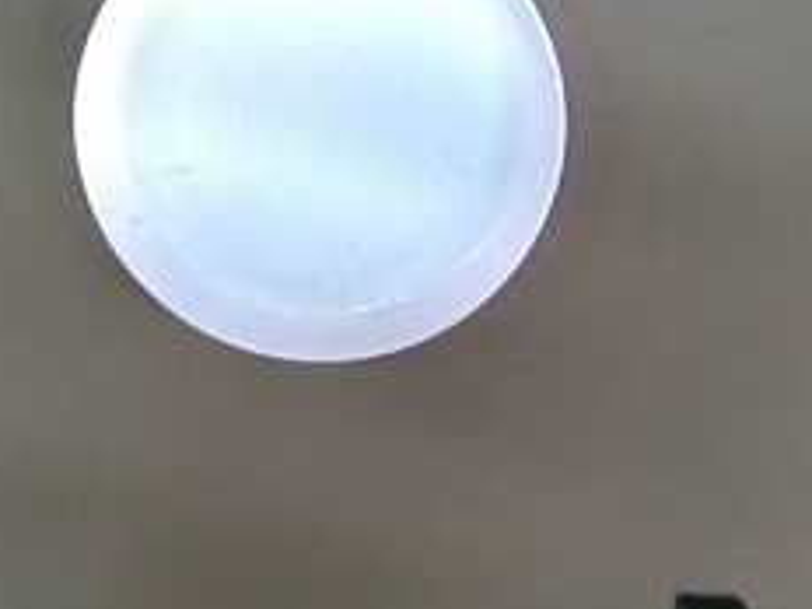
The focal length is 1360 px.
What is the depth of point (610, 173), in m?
0.530
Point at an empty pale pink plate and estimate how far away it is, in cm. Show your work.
Location: (323, 117)
Edge pixels: (75, 122), (568, 122)
Apparent span = 568 - 75 = 493 px
Real span ≈ 18.8 cm
Distance = focal length * real span / apparent span = 1360 * 18.8 / 493 = 51.9 cm
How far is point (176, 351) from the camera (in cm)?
55.0
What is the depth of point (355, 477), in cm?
56.0
